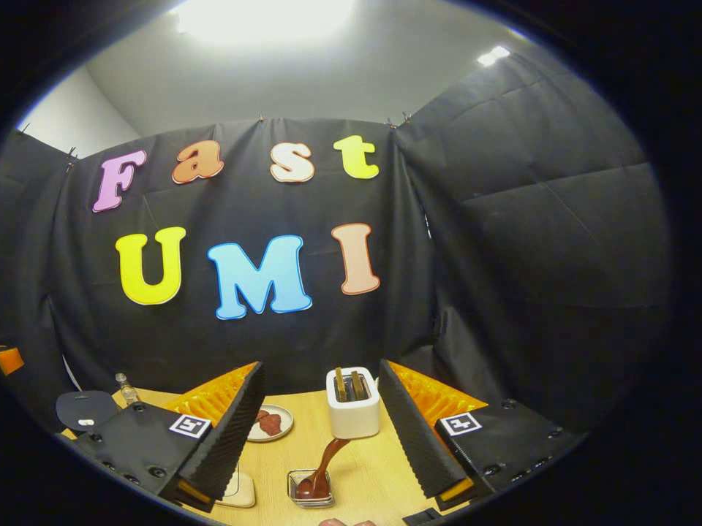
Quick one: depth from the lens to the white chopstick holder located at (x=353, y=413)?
Depth: 421 millimeters.
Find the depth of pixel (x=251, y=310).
756 millimeters or so.
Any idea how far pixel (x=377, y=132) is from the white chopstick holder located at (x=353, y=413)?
I get 1380 millimeters.
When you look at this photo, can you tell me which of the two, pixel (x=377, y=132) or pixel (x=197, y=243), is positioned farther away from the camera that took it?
Pixel (x=377, y=132) is further away.
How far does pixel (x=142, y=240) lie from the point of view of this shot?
Somewhere near 605 millimeters.
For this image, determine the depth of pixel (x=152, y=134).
Around 670 millimeters.
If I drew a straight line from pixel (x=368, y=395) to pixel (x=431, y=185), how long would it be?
953 millimeters
